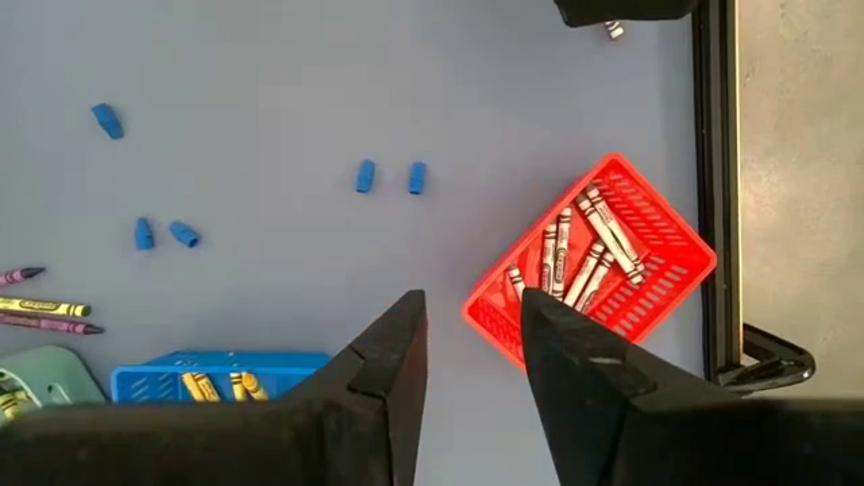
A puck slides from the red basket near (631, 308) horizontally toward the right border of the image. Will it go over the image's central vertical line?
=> No.
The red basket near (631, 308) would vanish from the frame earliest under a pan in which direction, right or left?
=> Left.
